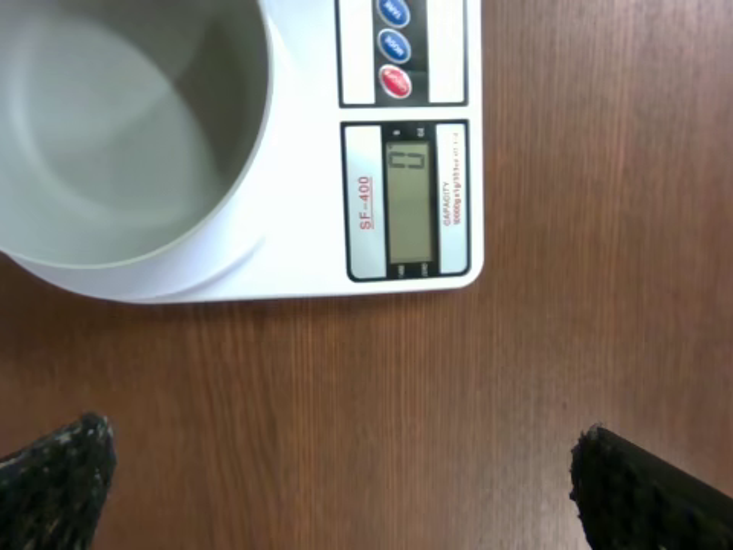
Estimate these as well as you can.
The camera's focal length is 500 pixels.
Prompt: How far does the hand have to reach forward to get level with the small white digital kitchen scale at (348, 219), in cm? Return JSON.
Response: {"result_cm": 13}

